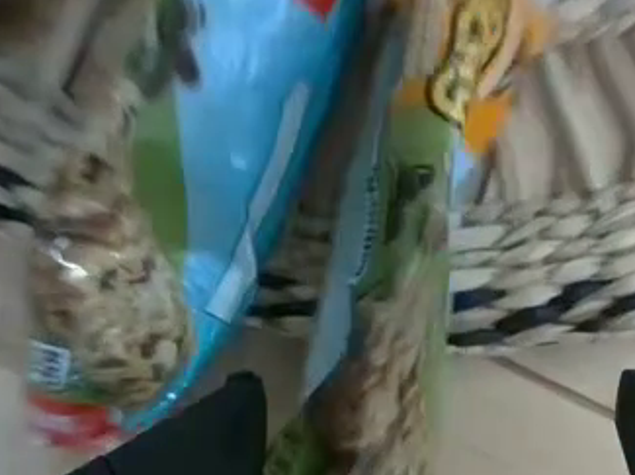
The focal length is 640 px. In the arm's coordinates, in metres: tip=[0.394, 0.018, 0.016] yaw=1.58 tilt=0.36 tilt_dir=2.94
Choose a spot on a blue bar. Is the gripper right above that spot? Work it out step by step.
Blue bar: at (169, 182)
Spot straight below the gripper: (440, 384)
Gap right in the picture ≈ -0.049 m
Gap up in the picture ≈ 0.037 m
Picture right, in the arm's axes = (cos(yaw), sin(yaw)) = (cos(1.58), sin(1.58)) = (-0.009, 1.000)
Picture up, in the arm's axes = (-sin(yaw), cos(yaw)) = (-1.000, -0.009)
Move = gap right * picture right + gap up * picture up = -0.049 * (-0.009, 1.000) + 0.037 * (-1.000, -0.009) = (-0.037, -0.049) m
New position = tip + move = (0.394, 0.018) + (-0.037, -0.049) = (0.357, -0.031) m
Distance to move = sqrt((-0.037)^2 + (-0.049)^2) = 0.061 m
Lined up (within 0.02 m)? 0.061 >= 0.02, so no
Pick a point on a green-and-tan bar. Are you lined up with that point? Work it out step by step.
Green-and-tan bar: at (362, 436)
Spot straight below the gripper: (440, 384)
Gap right in the picture ≈ -0.017 m
Gap up in the picture ≈ -0.002 m
Picture right, in the arm's axes = (cos(yaw), sin(yaw)) = (cos(1.58), sin(1.58)) = (-0.009, 1.000)
Picture up, in the arm's axes = (-sin(yaw), cos(yaw)) = (-1.000, -0.009)
Move = gap right * picture right + gap up * picture up = -0.017 * (-0.009, 1.000) + (-0.002) * (-1.000, -0.009) = (0.002, -0.017) m
New position = tip + move = (0.394, 0.018) + (0.002, -0.017) = (0.396, 0.001) m
Distance to move = sqrt(0.002^2 + (-0.017)^2) = 0.017 m
Lined up (within 0.02 m)? 0.017 < 0.02, so yes
